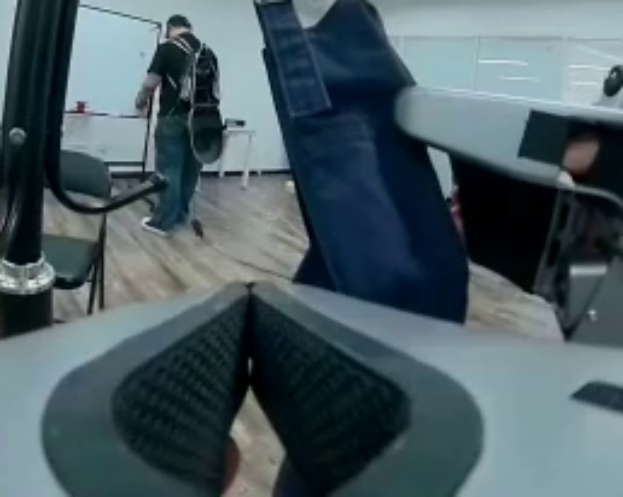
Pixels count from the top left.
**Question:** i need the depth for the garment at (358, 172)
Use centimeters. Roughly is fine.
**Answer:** 15 centimeters

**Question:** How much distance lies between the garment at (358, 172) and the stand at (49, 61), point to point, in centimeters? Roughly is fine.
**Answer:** 23 centimeters

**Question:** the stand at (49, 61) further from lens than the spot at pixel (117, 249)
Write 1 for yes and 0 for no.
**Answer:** 0

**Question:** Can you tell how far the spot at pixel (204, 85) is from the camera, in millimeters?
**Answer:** 2350 millimeters

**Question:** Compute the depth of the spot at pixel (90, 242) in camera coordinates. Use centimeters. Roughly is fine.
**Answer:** 147 centimeters

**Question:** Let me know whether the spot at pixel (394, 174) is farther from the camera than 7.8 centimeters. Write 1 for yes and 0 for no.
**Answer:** 1

